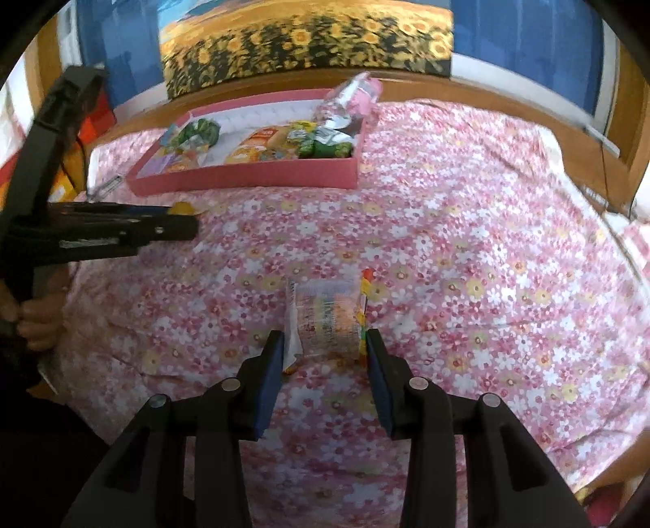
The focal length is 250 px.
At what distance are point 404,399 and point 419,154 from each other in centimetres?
22.9

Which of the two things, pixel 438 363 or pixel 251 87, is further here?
pixel 251 87

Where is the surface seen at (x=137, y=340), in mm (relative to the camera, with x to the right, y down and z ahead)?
(-115, 42, 117)

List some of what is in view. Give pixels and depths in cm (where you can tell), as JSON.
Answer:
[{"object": "yellow cup", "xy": [181, 208], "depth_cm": 17.8}, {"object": "tray", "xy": [252, 179], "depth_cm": 19.9}, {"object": "clear snack packet", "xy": [327, 321]}]

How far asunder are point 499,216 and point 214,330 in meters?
0.22

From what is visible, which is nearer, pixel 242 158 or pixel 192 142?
pixel 242 158

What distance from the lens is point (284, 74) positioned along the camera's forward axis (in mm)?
276

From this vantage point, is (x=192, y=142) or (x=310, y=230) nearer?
(x=310, y=230)

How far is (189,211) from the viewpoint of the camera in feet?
0.59

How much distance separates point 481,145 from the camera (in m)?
0.23

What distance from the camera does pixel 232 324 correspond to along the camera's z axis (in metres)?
0.13

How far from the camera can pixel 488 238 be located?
149mm

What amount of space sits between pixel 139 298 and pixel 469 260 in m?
0.22

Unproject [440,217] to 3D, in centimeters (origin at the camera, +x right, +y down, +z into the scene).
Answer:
(8.2, -3.9, 16.3)

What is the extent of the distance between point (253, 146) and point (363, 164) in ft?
0.35

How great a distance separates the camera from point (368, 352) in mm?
103

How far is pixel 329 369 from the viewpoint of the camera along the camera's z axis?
0.357 ft

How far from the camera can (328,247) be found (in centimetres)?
15.5
